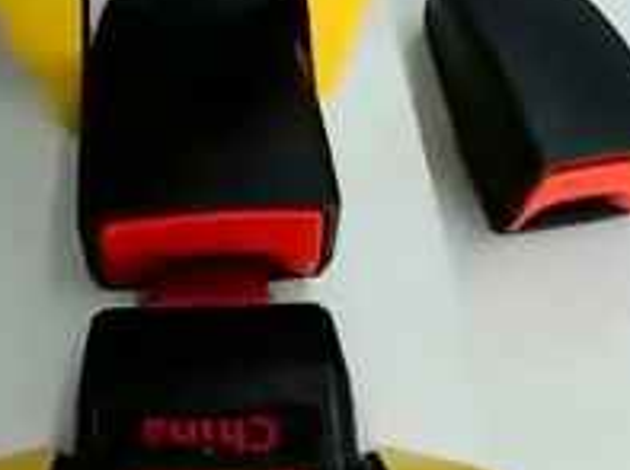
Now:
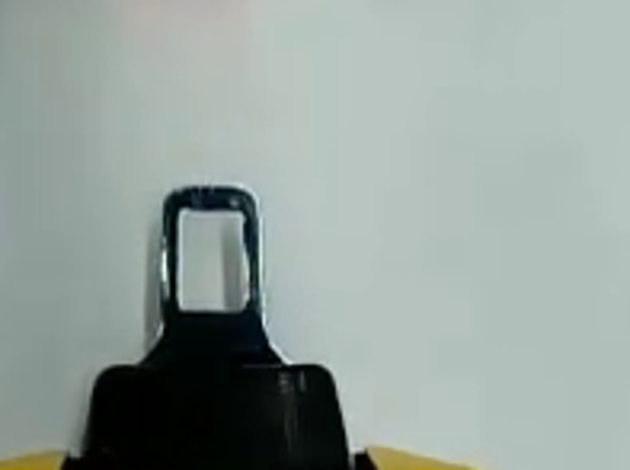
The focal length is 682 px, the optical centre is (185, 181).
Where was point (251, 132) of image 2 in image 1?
out of view
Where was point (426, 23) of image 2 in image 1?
out of view
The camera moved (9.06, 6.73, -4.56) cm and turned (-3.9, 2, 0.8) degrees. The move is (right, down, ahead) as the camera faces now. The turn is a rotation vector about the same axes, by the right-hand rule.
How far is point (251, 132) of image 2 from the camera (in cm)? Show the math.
Match in image 1: out of view, so can't triangulate
Estimated depth ≈ 17.7 cm
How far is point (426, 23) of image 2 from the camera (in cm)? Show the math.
Match in image 1: out of view, so can't triangulate
Estimated depth ≈ 19.7 cm
